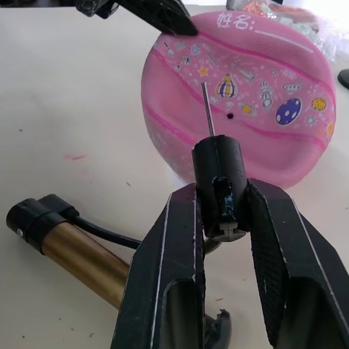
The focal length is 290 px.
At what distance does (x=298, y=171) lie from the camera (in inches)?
8.79

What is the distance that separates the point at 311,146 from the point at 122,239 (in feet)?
0.563

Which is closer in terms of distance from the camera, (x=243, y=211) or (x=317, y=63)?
(x=243, y=211)

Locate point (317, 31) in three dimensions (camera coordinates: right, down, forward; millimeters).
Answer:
(283, -284, 545)

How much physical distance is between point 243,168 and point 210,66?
0.190 m

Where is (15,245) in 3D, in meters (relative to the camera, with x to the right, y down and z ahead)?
(-0.129, 0.058, 0.242)

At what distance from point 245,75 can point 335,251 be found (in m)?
0.221

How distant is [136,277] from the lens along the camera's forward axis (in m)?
0.061

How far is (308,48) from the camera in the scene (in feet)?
0.739

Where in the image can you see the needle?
(209,107)

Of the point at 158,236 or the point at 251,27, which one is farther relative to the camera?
the point at 251,27

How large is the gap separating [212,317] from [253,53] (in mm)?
217

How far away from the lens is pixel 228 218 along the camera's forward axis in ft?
0.283

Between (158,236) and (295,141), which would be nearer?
(158,236)

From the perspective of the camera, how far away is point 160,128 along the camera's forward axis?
243 mm

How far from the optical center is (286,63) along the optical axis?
23.8cm

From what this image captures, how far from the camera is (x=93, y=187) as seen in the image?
0.289 m

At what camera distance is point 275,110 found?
246 mm
